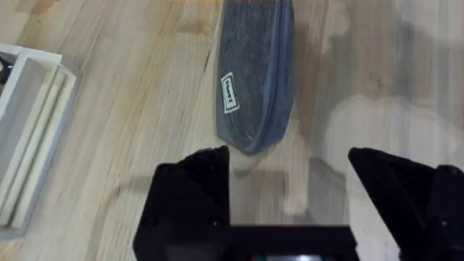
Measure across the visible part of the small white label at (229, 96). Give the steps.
Real span ≈ 3.9 cm
Edge pixels: (227, 73), (232, 112)
Span in pixels = √((232 - 227)² + (112 - 73)²) = 39 px
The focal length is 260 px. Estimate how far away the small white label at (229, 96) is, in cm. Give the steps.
Depth = focal length × real span / span in pixels = 260 × 3.9 / 39 = 26.0 cm
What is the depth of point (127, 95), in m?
0.30
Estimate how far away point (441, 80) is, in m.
0.33
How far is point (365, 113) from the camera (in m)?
0.31
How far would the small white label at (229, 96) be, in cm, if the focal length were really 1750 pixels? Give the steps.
Depth = focal length × real span / span in pixels = 1750 × 3.9 / 39 = 175.0 cm
